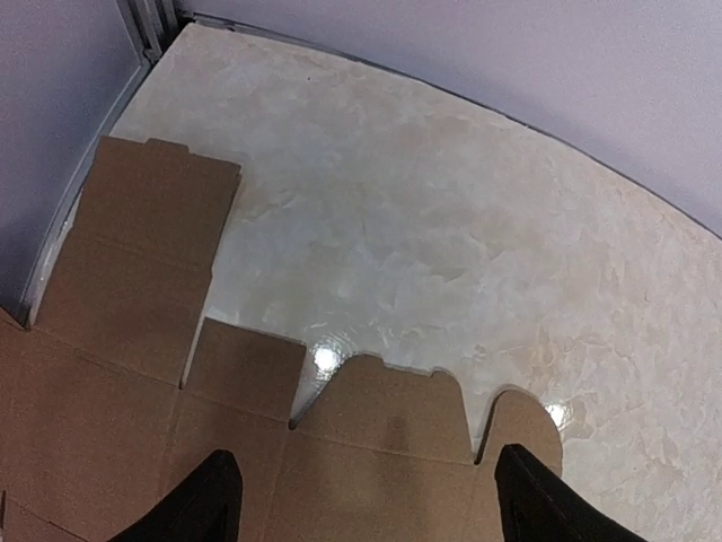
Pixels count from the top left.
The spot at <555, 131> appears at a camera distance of 27.2 cm.
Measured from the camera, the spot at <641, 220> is 25.8 cm away.
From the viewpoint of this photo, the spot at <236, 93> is 23.1 cm away.
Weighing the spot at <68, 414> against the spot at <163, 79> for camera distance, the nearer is the spot at <68, 414>.
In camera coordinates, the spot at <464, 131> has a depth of 24.8 cm.
